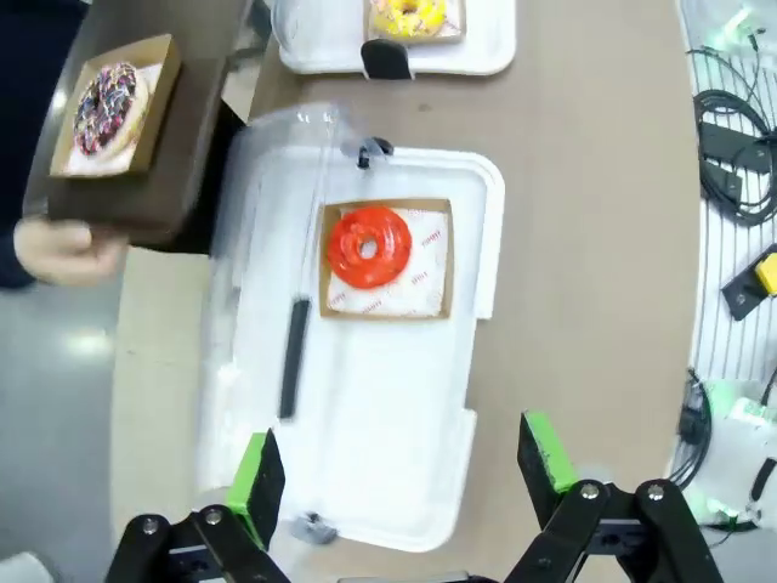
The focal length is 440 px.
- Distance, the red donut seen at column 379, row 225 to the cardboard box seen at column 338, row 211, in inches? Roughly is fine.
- Roughly 2 inches
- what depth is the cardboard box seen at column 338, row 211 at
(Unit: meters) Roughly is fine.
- Roughly 0.48 meters
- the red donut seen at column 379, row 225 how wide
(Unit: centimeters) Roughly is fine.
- Roughly 9 centimeters
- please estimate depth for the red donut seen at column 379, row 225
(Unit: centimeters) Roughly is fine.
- Roughly 47 centimeters
